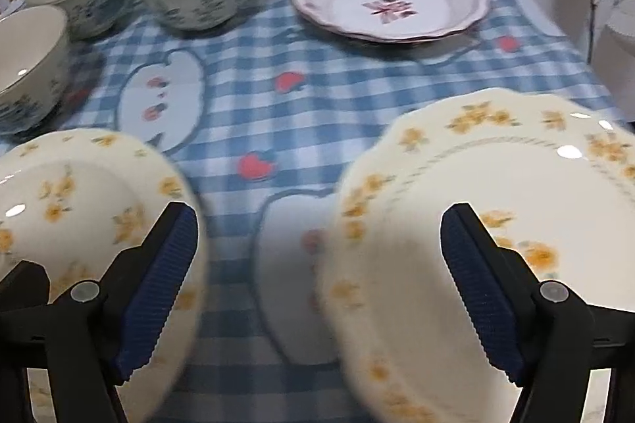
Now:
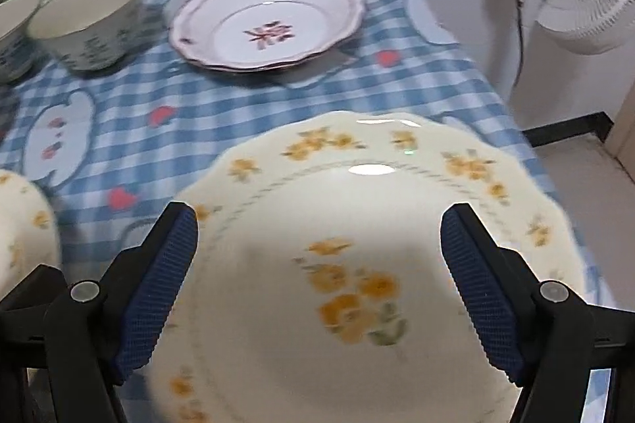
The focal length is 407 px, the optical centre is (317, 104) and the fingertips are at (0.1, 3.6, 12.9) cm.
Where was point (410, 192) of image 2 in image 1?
[560, 170]
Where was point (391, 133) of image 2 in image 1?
[543, 112]
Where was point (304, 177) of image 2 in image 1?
[466, 151]
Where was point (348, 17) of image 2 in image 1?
[474, 0]
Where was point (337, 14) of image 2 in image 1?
out of view
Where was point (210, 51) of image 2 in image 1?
[335, 20]
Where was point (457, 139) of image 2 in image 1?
[597, 123]
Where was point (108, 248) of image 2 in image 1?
[243, 221]
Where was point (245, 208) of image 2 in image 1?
[413, 178]
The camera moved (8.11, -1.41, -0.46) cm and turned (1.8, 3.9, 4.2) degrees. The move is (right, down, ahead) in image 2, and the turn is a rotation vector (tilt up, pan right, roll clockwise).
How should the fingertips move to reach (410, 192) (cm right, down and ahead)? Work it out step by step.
Match in image 1: (560, 170)
Lens distortion: too large to triangulate
Estimated depth ≈ 22.7 cm
Right of the camera ≈ 5.4 cm
Down from the camera ≈ 5.1 cm
Offset = (right, down, depth) - fingertips = (5.4, 5.1, 22.7) - (0.1, 3.6, 12.9) = (5.3, 1.5, 9.8) cm
Between the fingers? no
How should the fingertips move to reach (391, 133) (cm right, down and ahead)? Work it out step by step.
Match in image 1: (543, 112)
Lens distortion: too large to triangulate
Estimated depth ≈ 23.8 cm
Right of the camera = (x - centre x) · depth / focal length = (391 - 317) · 23.8 / 407 = 4.3 cm
Down from the camera = (y - centre y) · depth / focal length = (133 - 104) · 23.8 / 407 = 1.7 cm
Offset = (right, down, depth) - fingertips = (4.3, 1.7, 23.8) - (0.1, 3.6, 12.9) = (4.2, -1.9, 10.9) cm
Between the fingers? no
